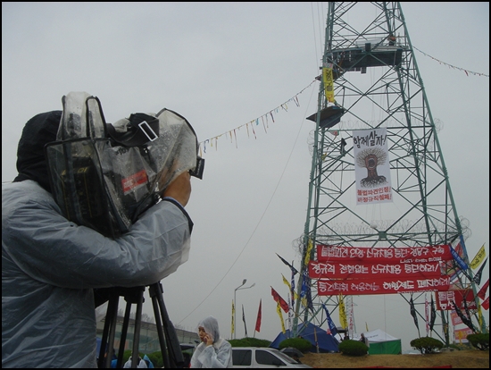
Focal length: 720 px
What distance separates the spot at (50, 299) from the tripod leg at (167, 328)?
0.61 m.
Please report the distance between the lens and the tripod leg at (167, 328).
3.37 m.
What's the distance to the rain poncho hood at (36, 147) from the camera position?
3.17 m.
